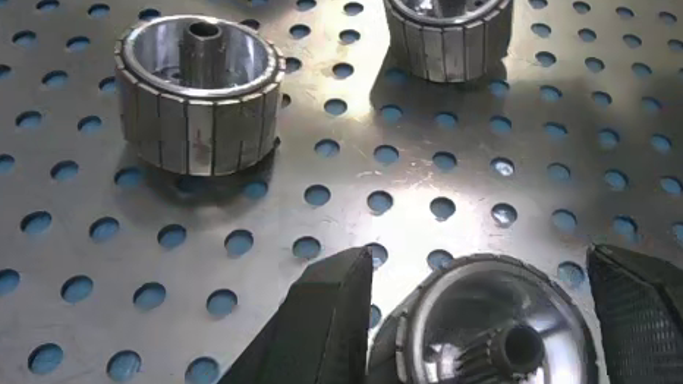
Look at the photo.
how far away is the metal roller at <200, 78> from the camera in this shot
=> 5.2 inches.
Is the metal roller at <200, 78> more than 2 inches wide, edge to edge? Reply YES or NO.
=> NO.
